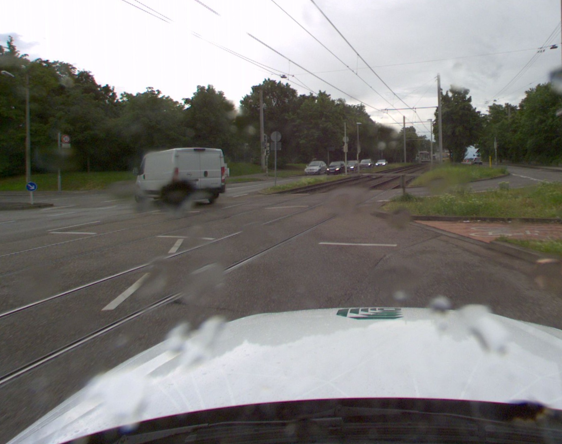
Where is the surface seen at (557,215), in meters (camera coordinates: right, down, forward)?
(6.12, -0.05, 7.82)

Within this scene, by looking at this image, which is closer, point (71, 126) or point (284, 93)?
point (71, 126)

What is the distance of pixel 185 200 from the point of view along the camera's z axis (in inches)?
615

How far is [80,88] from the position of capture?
4566 centimetres

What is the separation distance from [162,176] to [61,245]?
24.7ft

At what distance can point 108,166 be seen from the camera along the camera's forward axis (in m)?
45.2

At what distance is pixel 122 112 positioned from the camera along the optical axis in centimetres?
4651

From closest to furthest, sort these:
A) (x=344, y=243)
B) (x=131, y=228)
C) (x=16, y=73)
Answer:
1. (x=344, y=243)
2. (x=131, y=228)
3. (x=16, y=73)

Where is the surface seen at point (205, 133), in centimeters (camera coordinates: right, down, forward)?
(-742, -913, 4247)

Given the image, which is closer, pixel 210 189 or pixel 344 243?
pixel 344 243

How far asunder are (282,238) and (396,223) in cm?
269

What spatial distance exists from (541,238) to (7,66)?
49165mm

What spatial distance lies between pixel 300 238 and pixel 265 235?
975 mm

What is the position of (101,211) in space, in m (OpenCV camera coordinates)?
(-6.60, -0.53, 16.99)

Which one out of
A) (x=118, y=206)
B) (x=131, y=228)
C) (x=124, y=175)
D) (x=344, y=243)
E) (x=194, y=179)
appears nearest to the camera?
(x=344, y=243)

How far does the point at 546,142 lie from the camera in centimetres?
4380

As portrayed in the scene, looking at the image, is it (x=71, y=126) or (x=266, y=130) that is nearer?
(x=71, y=126)

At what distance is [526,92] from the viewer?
5241 centimetres

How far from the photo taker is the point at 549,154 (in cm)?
4760

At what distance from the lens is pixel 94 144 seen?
4368 centimetres

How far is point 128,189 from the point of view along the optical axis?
3432cm

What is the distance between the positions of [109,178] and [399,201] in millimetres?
31484

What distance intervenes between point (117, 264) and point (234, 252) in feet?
5.85
